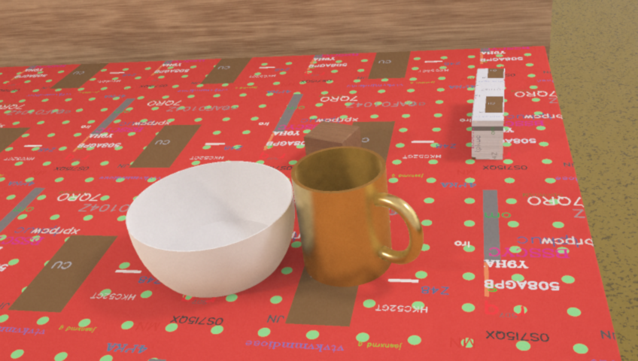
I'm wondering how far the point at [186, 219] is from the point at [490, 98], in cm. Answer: 31.9
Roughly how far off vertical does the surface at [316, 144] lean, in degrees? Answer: 0
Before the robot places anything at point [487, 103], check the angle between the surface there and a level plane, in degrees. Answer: 0
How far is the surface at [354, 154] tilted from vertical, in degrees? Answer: 0
